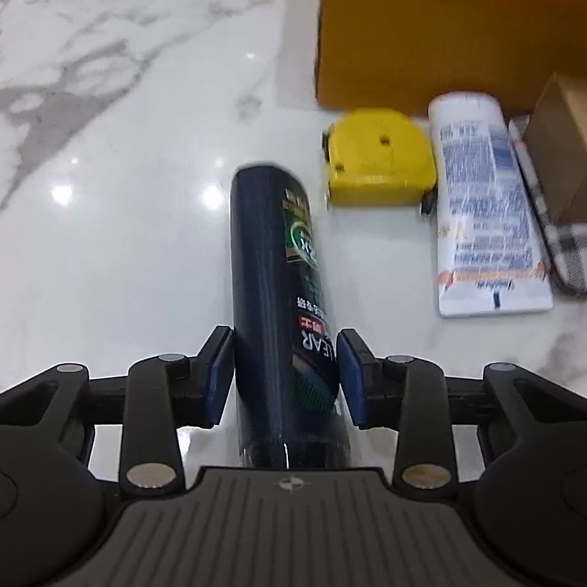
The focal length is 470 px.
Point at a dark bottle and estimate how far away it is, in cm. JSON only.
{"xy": [286, 364], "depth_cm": 13.1}
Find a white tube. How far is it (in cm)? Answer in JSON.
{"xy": [493, 268], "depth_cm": 19.5}
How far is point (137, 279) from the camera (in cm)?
20.4
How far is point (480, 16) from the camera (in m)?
0.188
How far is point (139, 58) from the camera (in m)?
0.285
